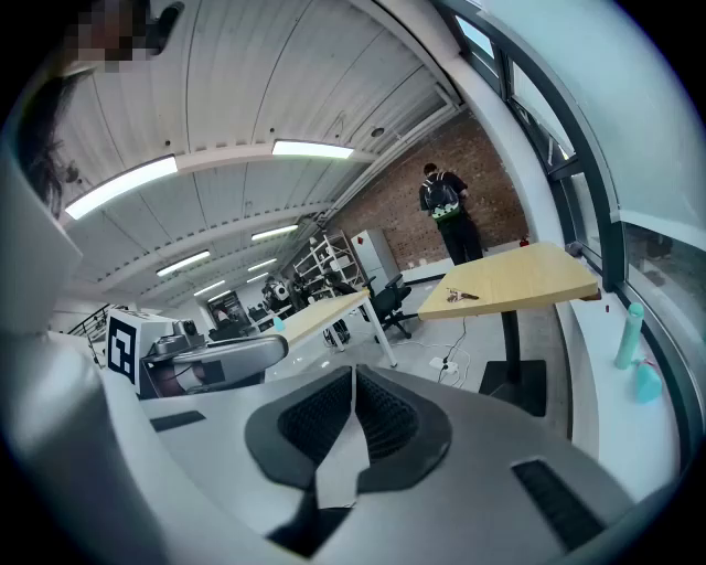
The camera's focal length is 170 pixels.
1. Q: distance between the person at (444, 211) and the surface at (372, 178), in meters?
about 2.27 m
2. Determine whether the person at (444, 211) is located at a distance greater than 1 m from the camera.
yep
3. Tell me if the surface at (372, 178) is beyond 6.9 m from the camera.
nope
